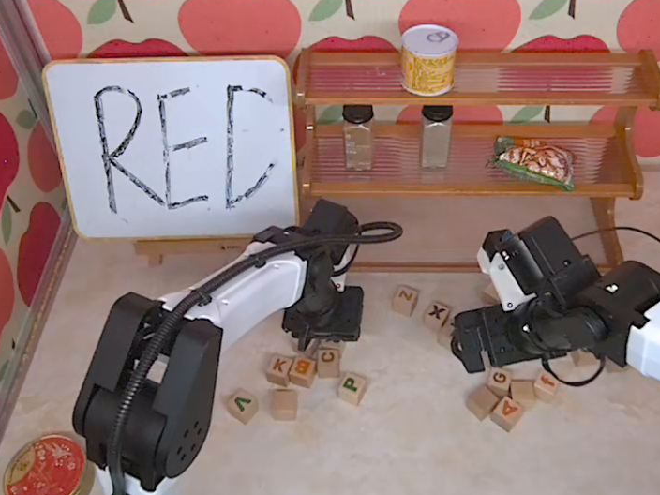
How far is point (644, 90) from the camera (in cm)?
95.3
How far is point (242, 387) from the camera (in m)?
0.955
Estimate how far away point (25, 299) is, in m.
1.088
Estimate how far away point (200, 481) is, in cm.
88.2
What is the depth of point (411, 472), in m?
0.889
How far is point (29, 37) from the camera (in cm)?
103.7
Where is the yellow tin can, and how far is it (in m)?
(429, 55), 0.877 m
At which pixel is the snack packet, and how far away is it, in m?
(554, 162), 0.954 m
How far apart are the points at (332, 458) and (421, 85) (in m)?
0.504
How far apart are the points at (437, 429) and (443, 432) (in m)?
0.010
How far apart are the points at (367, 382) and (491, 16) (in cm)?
57.8
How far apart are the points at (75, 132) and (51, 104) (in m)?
0.050
